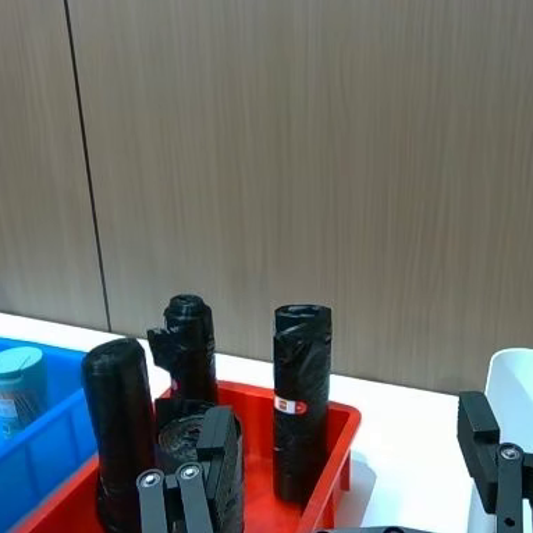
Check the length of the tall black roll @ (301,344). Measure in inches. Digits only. 6.4
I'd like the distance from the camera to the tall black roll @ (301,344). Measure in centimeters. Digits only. 41.5
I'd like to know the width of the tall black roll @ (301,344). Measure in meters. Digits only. 0.040
